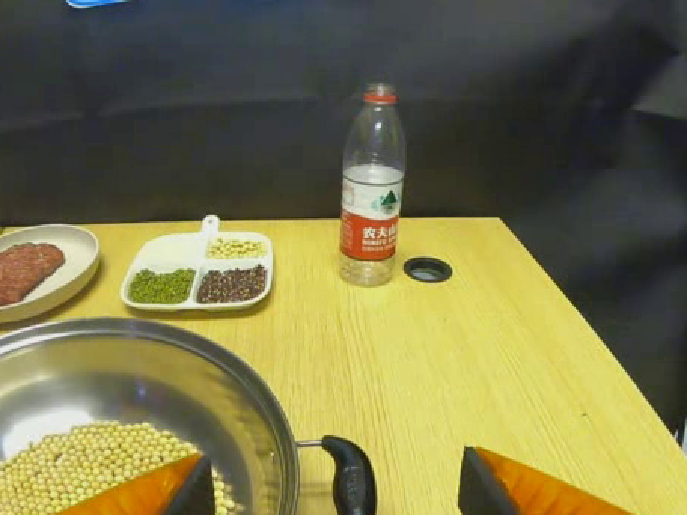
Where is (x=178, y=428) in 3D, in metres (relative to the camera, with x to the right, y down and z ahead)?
(-0.111, 0.131, 0.294)

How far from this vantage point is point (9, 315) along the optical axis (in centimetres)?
39.8

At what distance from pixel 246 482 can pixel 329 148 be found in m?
0.474

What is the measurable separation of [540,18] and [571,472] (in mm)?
568

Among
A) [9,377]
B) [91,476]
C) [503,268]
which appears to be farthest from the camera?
[503,268]

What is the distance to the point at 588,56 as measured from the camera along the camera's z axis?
52.6 centimetres

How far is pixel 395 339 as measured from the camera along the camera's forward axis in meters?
0.424

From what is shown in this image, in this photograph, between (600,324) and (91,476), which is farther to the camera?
(600,324)

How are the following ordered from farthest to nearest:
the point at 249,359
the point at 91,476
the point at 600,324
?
1. the point at 600,324
2. the point at 249,359
3. the point at 91,476

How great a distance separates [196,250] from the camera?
1.777 feet

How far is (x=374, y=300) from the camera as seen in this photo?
48.1 centimetres

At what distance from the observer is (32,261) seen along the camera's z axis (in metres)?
0.492

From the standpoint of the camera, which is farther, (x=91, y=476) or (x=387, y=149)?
(x=387, y=149)

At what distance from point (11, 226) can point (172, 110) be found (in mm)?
355

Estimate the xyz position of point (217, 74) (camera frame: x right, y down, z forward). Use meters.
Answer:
(-0.155, -0.260, 0.549)

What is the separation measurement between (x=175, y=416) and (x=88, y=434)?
0.068 meters

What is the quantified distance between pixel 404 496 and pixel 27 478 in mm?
250

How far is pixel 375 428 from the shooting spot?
327 mm

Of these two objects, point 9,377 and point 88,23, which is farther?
point 88,23

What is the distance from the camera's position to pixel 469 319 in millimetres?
449

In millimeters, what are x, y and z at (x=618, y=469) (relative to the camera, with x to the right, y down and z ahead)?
(199, 170, 275)

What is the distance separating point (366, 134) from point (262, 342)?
236 mm

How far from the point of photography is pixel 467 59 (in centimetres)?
54.4
